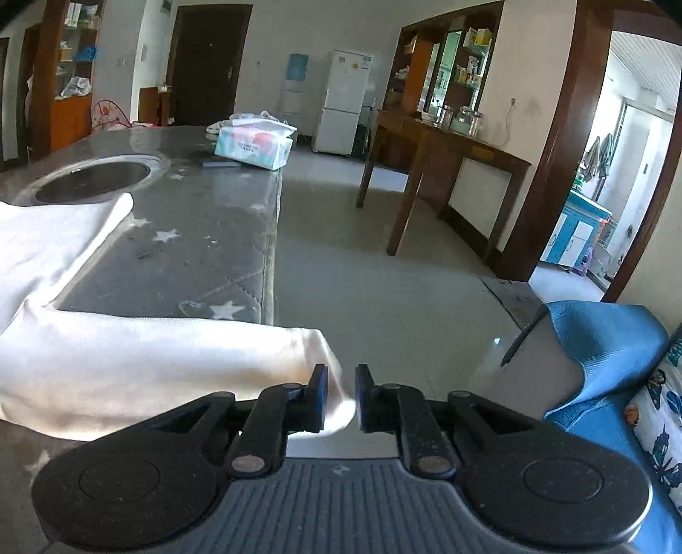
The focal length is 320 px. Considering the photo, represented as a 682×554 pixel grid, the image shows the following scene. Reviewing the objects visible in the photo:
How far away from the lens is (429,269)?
1.784m

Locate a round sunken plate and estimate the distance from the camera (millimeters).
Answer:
(94, 175), 413 millimeters

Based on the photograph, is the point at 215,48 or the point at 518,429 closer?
the point at 518,429

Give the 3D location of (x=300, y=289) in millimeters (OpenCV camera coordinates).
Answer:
(-177, -26, 1399)

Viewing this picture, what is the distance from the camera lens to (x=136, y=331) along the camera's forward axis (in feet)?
0.493

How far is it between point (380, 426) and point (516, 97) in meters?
2.301

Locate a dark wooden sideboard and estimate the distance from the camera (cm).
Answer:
[448, 145], 145.2 cm

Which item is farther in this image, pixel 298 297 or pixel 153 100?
pixel 153 100

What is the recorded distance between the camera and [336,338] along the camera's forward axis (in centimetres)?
119.1

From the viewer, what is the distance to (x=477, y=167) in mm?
2072

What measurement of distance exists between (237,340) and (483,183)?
2.302 meters

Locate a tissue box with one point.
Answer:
(255,147)

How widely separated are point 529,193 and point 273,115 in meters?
3.403

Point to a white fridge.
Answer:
(345, 98)

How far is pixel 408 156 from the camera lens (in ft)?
11.778

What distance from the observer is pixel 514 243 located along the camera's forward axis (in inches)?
69.09

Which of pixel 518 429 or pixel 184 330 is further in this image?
pixel 184 330

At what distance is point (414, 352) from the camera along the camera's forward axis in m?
1.210

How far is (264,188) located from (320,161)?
10.669 ft

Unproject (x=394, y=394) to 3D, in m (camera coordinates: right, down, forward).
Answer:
(0.016, 0.031, 0.093)

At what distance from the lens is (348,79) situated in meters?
3.178
